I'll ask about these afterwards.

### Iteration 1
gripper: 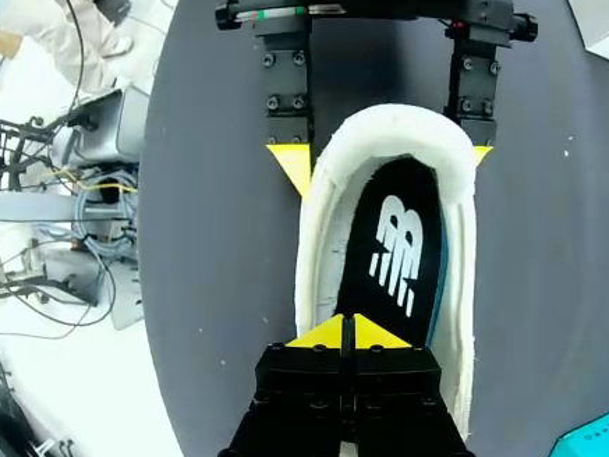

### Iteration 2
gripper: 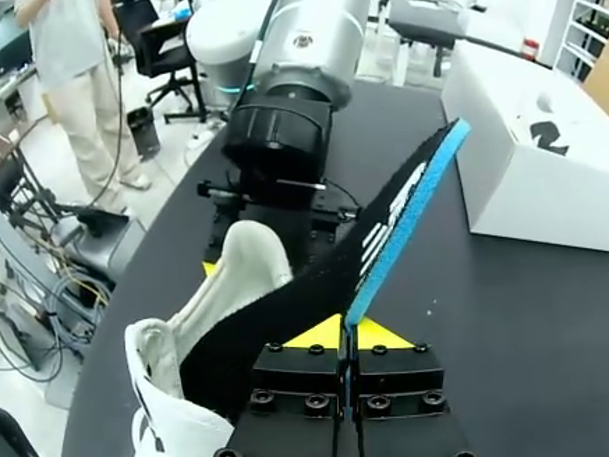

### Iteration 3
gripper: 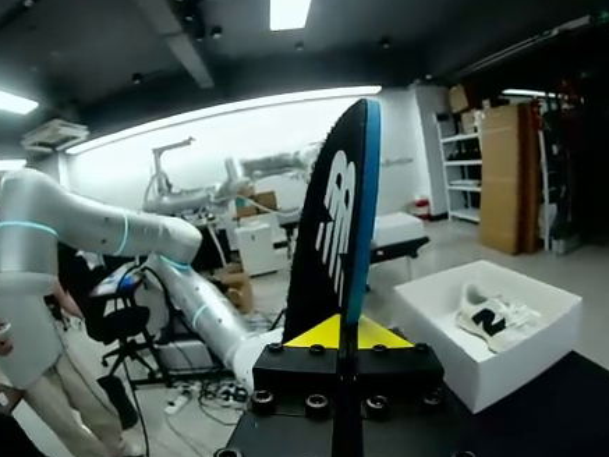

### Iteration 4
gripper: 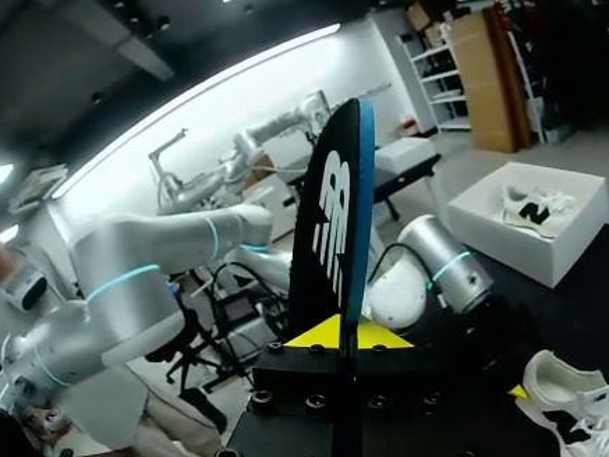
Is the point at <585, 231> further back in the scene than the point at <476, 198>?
No
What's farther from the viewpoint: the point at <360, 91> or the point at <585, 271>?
The point at <360, 91>
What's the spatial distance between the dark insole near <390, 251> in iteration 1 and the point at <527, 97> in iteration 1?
Approx. 16.7 cm
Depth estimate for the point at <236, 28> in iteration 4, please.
Approx. 405.3 cm
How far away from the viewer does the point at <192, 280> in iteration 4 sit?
Approx. 243.6 cm
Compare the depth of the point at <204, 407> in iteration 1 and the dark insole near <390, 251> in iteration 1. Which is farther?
The point at <204, 407> in iteration 1
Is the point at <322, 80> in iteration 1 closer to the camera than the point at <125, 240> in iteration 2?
Yes
